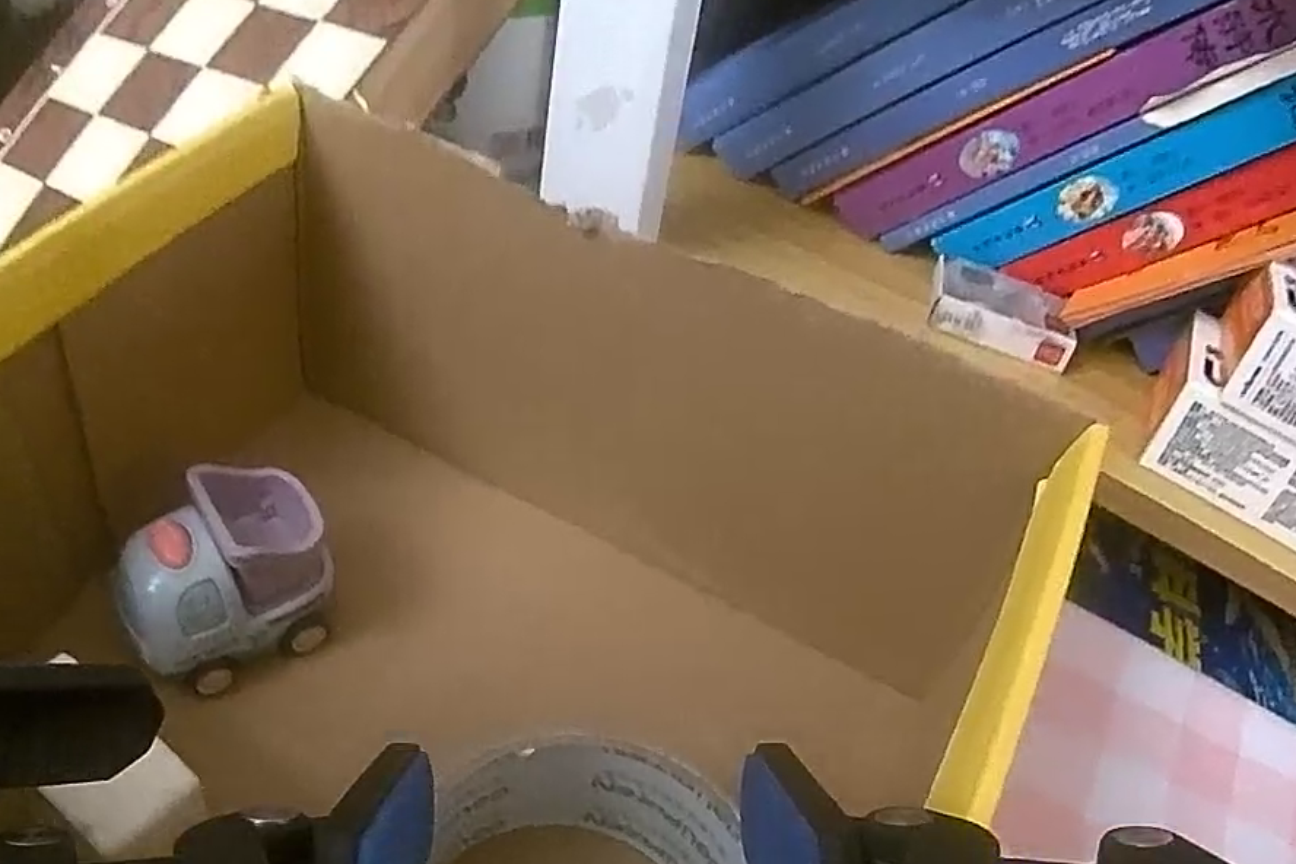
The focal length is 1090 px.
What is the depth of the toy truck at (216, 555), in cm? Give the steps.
Real size ≈ 4.9 cm
Opposite edges: (187, 488), (260, 654)
Apparent size = √((260 − 187)² + (654 − 488)²) = 181 px
Distance = focal length × real size ÷ apparent size = 1090 × 4.9 ÷ 181 = 29.5 cm
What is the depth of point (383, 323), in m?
0.33
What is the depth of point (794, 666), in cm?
31.9
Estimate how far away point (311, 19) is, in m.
0.34
